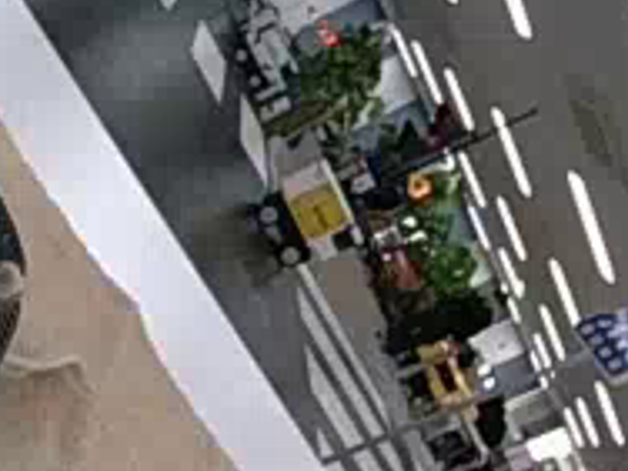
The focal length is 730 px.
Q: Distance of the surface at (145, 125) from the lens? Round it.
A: about 4.07m
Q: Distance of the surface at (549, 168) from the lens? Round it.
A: about 7.86m
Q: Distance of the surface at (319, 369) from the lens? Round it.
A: about 5.37m
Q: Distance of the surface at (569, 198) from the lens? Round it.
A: about 7.59m
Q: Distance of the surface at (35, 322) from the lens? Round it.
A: about 0.36m
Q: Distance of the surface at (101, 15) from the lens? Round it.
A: about 4.30m
